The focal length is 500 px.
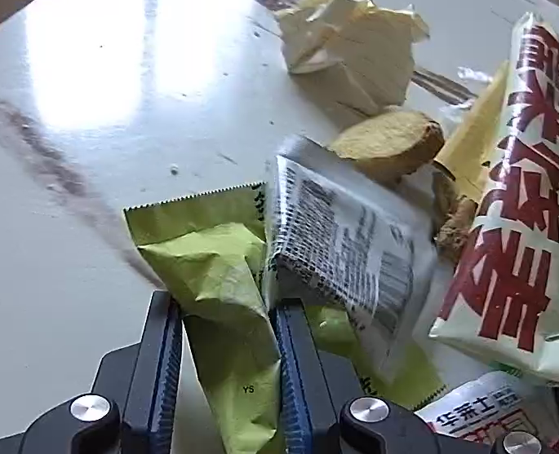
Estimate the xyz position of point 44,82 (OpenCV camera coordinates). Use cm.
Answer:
(-11.6, -7.0, 23.4)

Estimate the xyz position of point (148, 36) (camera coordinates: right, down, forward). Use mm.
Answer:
(-72, -106, 273)

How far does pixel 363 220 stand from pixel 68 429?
101 mm

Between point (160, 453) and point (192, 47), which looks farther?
point (192, 47)

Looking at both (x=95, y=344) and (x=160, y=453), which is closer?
(x=160, y=453)

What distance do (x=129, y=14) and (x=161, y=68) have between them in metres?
0.06

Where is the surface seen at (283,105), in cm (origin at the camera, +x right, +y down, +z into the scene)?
(0.2, -5.9, 25.1)

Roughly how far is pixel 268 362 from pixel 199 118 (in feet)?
0.49

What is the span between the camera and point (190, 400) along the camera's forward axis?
15.2cm

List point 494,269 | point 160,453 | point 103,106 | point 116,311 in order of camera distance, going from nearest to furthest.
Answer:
point 160,453, point 494,269, point 116,311, point 103,106

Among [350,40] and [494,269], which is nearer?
[494,269]

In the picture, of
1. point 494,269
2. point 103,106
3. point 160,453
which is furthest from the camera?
point 103,106

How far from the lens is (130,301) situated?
170 millimetres

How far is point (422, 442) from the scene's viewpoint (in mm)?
76

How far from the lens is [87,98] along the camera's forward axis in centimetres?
23.2

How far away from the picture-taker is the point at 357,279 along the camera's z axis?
136 mm

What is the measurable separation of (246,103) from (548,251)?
161 millimetres

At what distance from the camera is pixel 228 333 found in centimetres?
11.6

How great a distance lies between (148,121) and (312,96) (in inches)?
3.29

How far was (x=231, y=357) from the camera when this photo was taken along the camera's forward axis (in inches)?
4.50

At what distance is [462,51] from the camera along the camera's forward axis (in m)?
0.32

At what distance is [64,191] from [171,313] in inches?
4.17

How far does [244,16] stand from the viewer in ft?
0.99
